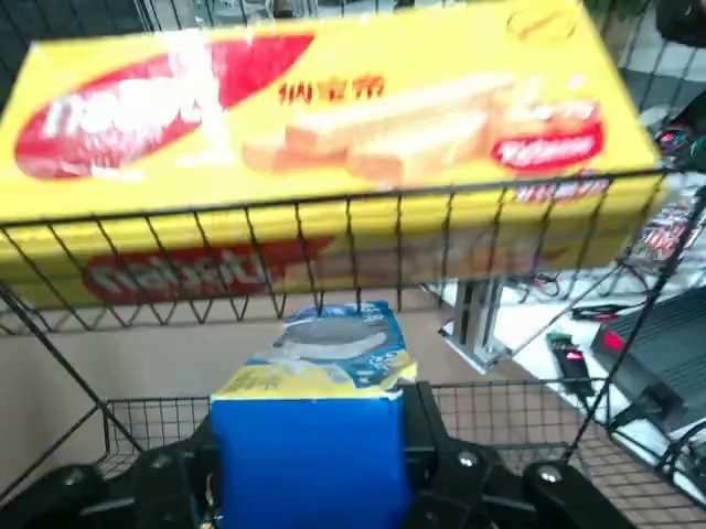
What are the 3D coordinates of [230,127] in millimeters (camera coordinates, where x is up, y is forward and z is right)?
(43, 130, -39)

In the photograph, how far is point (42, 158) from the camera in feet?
0.425

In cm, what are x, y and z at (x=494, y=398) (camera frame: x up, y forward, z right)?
(-15.2, 49.8, 16.2)

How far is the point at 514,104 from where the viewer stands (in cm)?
12.5

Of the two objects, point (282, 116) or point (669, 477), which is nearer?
point (282, 116)

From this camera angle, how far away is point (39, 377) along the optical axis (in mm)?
571

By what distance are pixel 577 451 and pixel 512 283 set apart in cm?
25.5

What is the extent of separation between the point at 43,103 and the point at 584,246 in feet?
0.579

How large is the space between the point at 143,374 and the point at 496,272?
0.559 m

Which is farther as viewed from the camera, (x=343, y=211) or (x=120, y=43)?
(x=120, y=43)

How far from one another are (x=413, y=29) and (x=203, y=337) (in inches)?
21.48

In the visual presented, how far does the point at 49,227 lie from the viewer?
10.9 cm

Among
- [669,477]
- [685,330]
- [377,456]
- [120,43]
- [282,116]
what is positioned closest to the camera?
[377,456]

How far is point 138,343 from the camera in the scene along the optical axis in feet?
1.979

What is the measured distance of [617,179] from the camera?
10.3 centimetres

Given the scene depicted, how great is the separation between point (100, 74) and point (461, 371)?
1.576ft

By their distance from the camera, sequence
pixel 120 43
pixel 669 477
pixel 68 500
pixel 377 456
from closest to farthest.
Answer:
pixel 68 500 → pixel 377 456 → pixel 120 43 → pixel 669 477

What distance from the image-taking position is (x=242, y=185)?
4.69 inches

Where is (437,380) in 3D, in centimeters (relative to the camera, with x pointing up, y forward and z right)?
(-13.6, 52.0, 9.9)

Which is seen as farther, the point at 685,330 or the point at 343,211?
the point at 685,330

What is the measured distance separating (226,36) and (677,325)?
56.2 cm

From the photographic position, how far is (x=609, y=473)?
416 millimetres

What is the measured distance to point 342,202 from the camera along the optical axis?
0.102 meters
